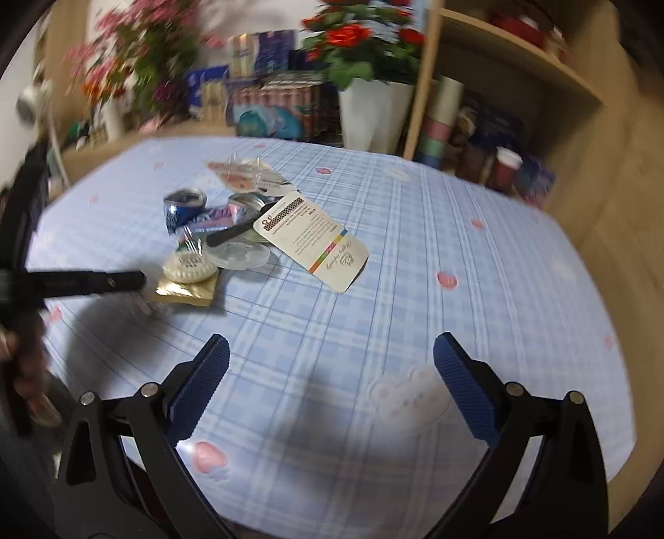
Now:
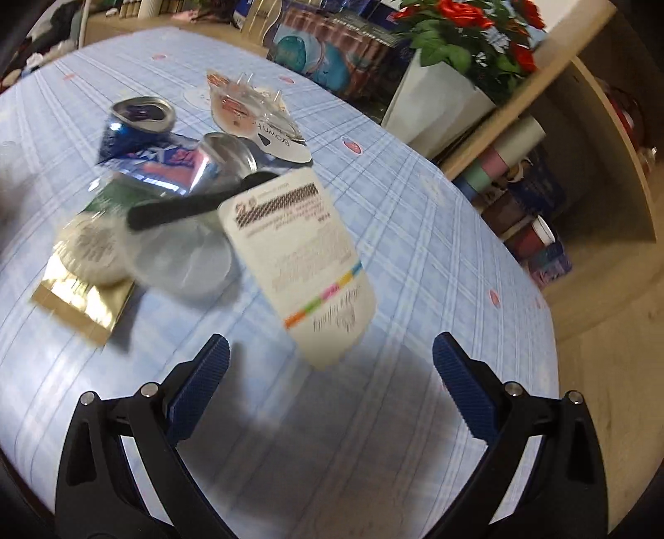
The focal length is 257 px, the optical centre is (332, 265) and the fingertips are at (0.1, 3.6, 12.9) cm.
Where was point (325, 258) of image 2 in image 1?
[321, 231]
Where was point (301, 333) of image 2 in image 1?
[321, 272]
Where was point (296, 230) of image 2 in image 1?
[298, 222]
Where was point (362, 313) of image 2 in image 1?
[357, 255]
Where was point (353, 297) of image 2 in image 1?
[347, 247]
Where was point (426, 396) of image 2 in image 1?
[430, 294]
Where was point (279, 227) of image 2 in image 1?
[289, 224]
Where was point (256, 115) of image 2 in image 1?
[251, 177]
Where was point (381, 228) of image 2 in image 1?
[359, 211]
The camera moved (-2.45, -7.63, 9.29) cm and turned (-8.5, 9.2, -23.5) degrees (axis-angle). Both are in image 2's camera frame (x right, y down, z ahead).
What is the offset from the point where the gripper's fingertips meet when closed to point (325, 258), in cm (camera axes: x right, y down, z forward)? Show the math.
Same point in image 1: (321, 231)
Lens distortion: small
Corrected for the turn = (321, 231) rotated by (8.5, -9.2, 23.5) degrees = (302, 181)
Disparity in y = 181 - 258 = -77 px
Pixels from centre = 181 - 265 = -84 px
Depth = (focal length * move down - pixels from centre * move ahead) / disparity = (257 * (-7.63) - (-84) * 9.29) / (-77) = (-1960.91 - (-780.36)) / (-77) = -1180.55 / (-77) = 15.3 cm
Right of the camera = (x - centre x) * depth / focal length = (325 - 332) * 15.3 / 257 = -0.4 cm
Down from the camera = (y - centre y) * depth / focal length = (258 - 265) * 15.3 / 257 = -0.4 cm
From the fingertips = (right, down, depth) - fingertips = (-0.4, -0.4, 15.3) - (0.1, 3.6, 12.9) = (-0.5, -4.0, 2.4) cm
Would the fingertips close on that exact spot? no
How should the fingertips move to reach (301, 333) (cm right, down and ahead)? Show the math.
Same point in image 1: (321, 272)
Lens distortion: small
Corrected for the turn = (321, 272) rotated by (8.5, -9.2, 23.5) degrees = (286, 221)
Disparity in y = 221 - 333 = -112 px
Pixels from centre = 221 - 265 = -44 px
Depth = (focal length * move down - pixels from centre * move ahead) / disparity = (257 * (-7.63) - (-44) * 9.29) / (-112) = (-1960.91 - (-408.76)) / (-112) = -1552.15 / (-112) = 13.9 cm
Right of the camera = (x - centre x) * depth / focal length = (301 - 332) * 13.9 / 257 = -1.7 cm
Down from the camera = (y - centre y) * depth / focal length = (333 - 265) * 13.9 / 257 = 3.7 cm
From the fingertips = (right, down, depth) - fingertips = (-1.7, 3.7, 13.9) - (0.1, 3.6, 12.9) = (-1.8, 0.1, 1.0) cm
Would the fingertips close on that exact spot? maybe
